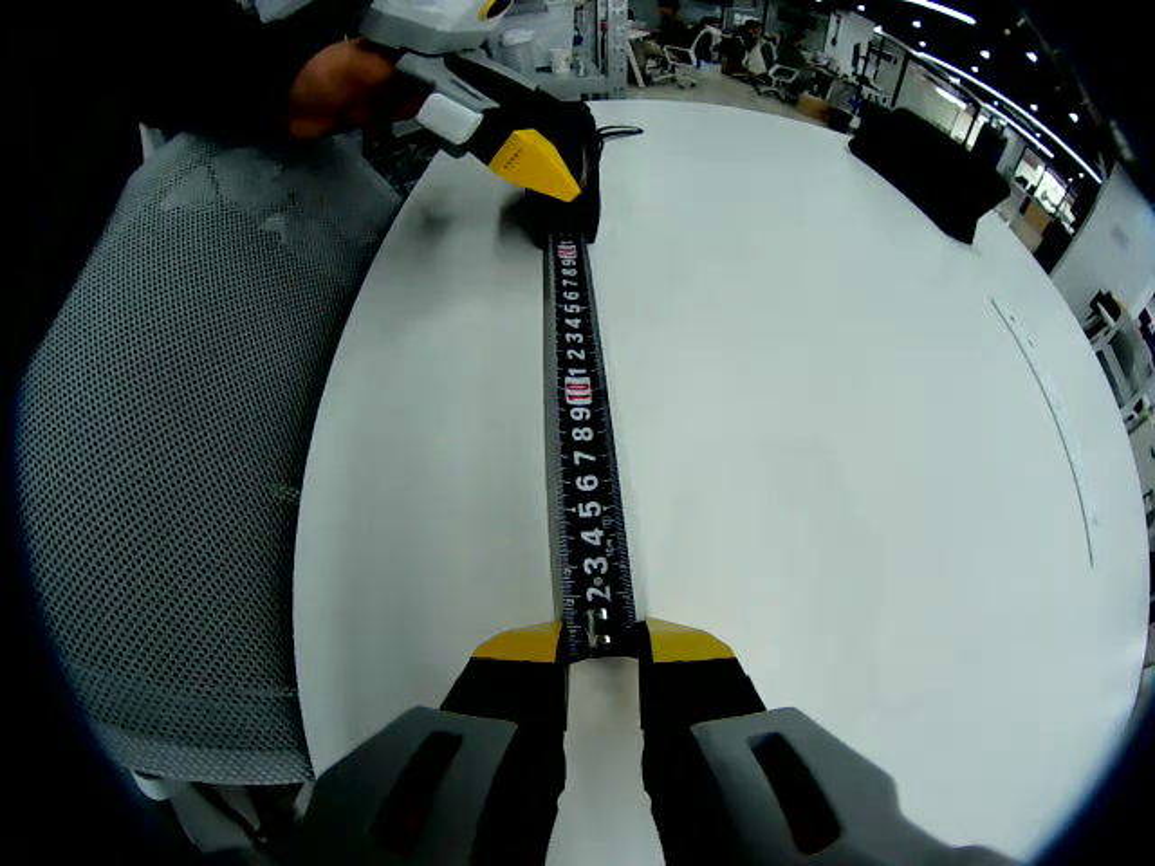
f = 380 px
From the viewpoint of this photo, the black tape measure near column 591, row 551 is 125 mm away.
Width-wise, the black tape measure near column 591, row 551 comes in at 23 mm.
